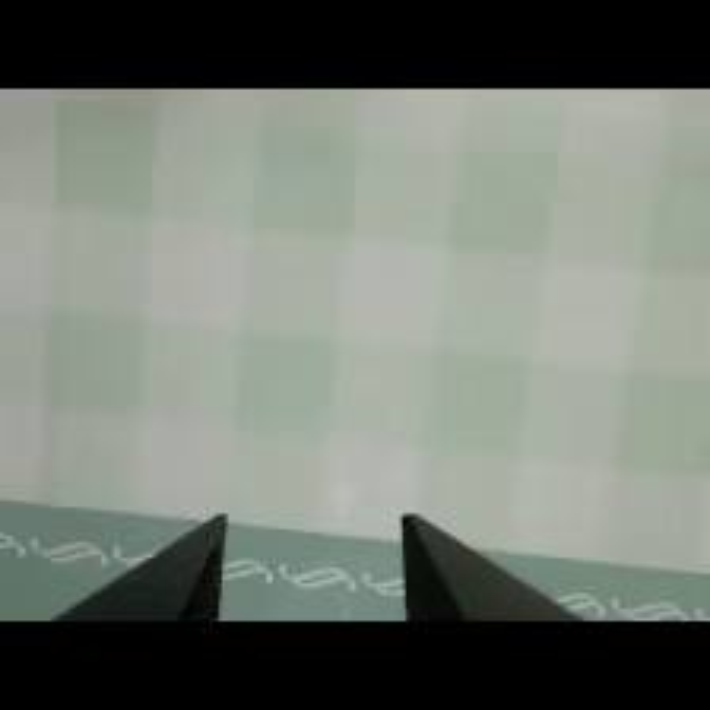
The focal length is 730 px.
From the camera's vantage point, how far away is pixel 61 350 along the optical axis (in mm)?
303

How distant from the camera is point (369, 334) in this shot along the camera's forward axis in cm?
30.3

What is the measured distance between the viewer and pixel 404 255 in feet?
0.982

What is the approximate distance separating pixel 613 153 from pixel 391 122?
3.55 inches

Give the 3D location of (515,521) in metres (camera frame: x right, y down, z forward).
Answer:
(0.088, 0.054, 0.311)

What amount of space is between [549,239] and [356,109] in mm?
95

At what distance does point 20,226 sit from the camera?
0.297 metres

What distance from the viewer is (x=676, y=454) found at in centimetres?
30.7

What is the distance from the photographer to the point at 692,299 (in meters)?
0.300

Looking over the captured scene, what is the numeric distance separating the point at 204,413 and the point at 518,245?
0.147 metres

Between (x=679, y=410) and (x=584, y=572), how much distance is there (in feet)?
0.260

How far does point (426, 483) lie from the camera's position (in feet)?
1.015

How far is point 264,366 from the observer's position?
11.99 inches

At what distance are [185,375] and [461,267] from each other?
0.404ft

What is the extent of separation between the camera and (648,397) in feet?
1.001

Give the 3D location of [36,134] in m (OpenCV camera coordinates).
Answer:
(-0.109, -0.105, 0.293)

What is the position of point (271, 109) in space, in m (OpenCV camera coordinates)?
(-0.015, -0.115, 0.292)

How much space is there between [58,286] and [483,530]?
0.206 meters
